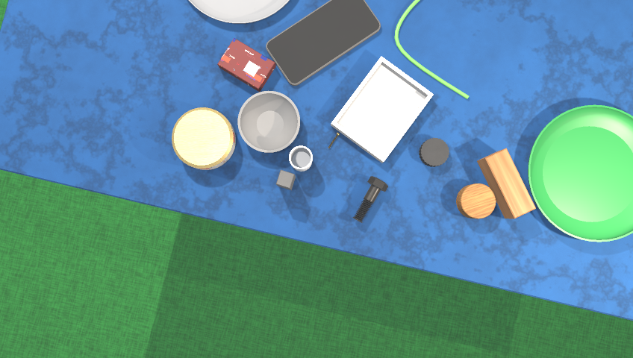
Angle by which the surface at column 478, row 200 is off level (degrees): 0°
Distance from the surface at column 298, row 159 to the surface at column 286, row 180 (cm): 7 cm
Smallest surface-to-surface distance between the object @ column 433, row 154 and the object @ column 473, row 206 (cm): 5 cm
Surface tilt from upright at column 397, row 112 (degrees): 90°
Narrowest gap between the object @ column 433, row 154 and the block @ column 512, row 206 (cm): 4 cm
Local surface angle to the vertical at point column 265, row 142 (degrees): 49°
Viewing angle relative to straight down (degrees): 4°
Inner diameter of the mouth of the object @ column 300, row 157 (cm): 3 cm
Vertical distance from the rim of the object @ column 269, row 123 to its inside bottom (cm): 2 cm
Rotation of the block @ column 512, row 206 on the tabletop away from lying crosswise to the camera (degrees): 65°
